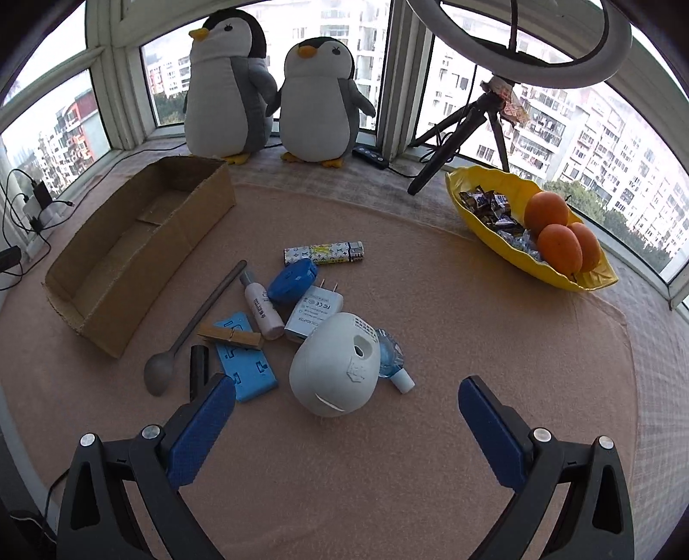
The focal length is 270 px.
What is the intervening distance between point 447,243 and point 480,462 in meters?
0.240

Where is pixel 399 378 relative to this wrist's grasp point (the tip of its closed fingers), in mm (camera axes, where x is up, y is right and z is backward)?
(-24, 40, -68)

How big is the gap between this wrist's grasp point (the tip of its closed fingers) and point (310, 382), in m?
0.033

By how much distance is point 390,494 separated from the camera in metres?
0.156

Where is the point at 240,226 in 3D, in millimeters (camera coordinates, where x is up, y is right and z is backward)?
(88, -126, -294)

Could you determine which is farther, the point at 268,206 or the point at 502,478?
the point at 268,206

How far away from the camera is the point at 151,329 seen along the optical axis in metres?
0.214

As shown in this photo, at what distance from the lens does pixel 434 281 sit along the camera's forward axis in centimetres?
26.6

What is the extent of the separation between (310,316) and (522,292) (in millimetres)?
245

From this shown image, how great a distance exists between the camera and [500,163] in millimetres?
376

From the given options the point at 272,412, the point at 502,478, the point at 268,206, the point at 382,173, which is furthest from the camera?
the point at 382,173

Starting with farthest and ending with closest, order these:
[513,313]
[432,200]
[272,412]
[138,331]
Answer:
[432,200] → [513,313] → [138,331] → [272,412]

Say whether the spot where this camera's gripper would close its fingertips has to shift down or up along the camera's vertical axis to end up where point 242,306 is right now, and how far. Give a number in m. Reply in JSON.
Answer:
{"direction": "up", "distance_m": 0.031}

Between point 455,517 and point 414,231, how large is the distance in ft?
0.987

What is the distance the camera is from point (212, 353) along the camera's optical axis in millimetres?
207

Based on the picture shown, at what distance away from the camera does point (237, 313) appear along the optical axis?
22.8 cm

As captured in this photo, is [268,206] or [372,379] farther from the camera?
[268,206]

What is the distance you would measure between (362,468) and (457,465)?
7.7 centimetres

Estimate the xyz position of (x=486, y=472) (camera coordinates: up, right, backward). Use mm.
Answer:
(-142, 116, -162)

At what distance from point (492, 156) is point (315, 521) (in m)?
0.562

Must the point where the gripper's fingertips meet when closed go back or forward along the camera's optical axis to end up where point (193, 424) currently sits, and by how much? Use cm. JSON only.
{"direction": "back", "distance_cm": 5.9}

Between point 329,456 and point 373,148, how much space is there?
45.1 centimetres

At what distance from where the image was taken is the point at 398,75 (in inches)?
10.84

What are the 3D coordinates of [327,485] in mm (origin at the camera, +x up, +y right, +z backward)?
(-135, -13, -159)

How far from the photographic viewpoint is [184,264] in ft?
0.852

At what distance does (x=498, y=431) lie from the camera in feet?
0.229

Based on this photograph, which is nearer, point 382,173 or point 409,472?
point 409,472
